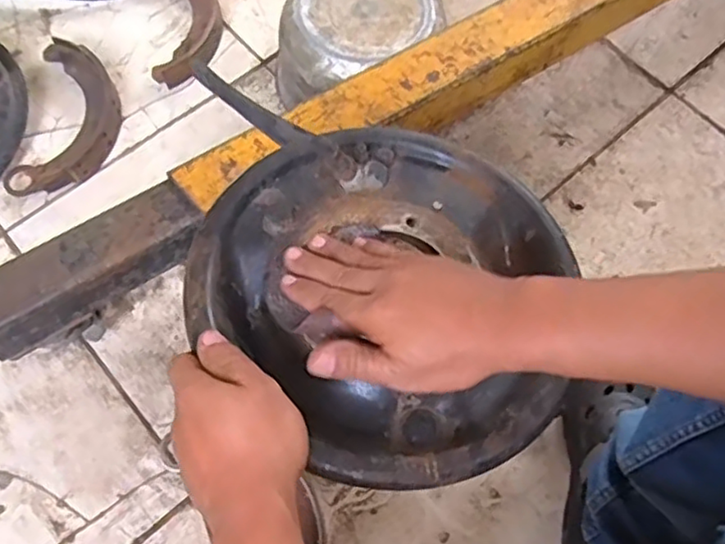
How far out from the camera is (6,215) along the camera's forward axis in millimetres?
804

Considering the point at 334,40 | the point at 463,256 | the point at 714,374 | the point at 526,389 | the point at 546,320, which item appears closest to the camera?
the point at 714,374

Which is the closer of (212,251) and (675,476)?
(212,251)

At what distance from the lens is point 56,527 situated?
26.42 inches

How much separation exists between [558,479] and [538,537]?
0.208 feet

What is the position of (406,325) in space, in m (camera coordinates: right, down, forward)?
(0.026, 0.031, 0.381)

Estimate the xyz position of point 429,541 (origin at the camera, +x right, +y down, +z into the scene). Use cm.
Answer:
(6.9, 28.0, 67.7)

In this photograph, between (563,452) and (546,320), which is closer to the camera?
(546,320)

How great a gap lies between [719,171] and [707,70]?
0.162 m

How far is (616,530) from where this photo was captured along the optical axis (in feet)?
1.839

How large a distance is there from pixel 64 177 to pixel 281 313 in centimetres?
51.3

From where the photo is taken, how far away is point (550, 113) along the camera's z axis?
0.883 m

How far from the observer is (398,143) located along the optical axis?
51.3 cm

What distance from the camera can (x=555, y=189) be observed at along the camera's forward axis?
2.766 feet

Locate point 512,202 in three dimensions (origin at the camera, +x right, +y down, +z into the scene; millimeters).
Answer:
(115, -53, 497)

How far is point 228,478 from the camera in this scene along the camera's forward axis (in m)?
0.338

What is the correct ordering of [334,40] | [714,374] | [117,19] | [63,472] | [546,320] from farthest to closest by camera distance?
[117,19] → [334,40] → [63,472] → [546,320] → [714,374]

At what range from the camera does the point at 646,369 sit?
1.107 ft

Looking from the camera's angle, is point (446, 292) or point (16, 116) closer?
point (446, 292)

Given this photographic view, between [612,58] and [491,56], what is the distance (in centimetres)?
31.3

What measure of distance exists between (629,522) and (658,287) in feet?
1.010

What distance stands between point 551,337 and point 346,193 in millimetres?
202

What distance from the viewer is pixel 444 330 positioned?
1.234 ft
